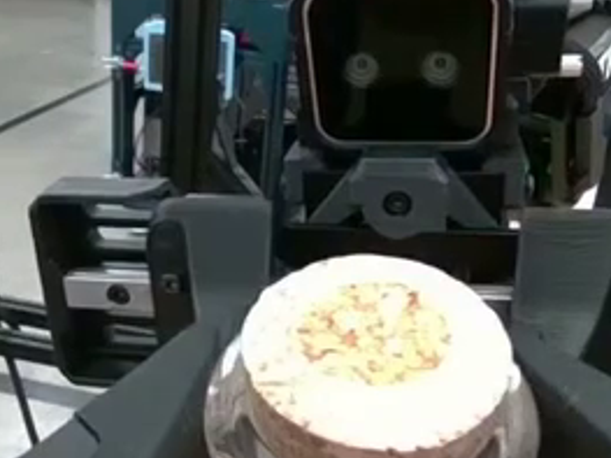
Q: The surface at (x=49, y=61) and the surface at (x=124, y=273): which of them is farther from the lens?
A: The surface at (x=49, y=61)
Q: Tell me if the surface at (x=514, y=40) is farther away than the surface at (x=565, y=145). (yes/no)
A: No
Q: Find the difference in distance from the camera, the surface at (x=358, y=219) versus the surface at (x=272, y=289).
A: 9.8 cm
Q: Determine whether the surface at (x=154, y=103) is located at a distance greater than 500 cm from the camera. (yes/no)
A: No
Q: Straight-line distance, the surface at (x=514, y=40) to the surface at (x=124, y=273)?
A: 11.0 cm
